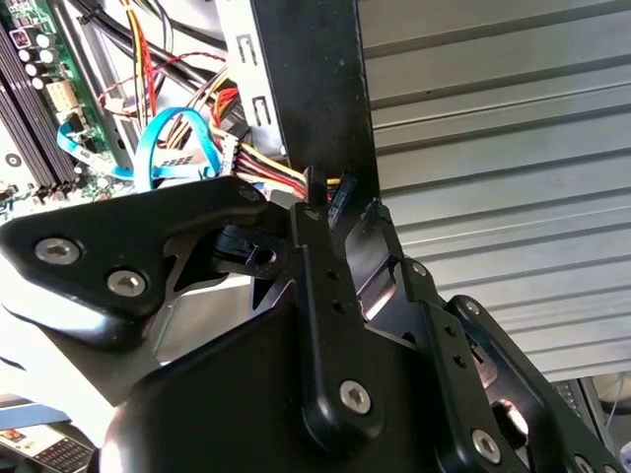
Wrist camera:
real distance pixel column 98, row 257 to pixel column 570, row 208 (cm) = 41.3
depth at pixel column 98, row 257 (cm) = 7.3
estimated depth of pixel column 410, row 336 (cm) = 10.1
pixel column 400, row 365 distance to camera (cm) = 8.6
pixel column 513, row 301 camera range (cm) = 42.3
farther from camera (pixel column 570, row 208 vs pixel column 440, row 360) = pixel column 570, row 208
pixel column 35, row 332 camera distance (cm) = 6.6
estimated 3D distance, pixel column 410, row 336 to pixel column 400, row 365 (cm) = 1.6
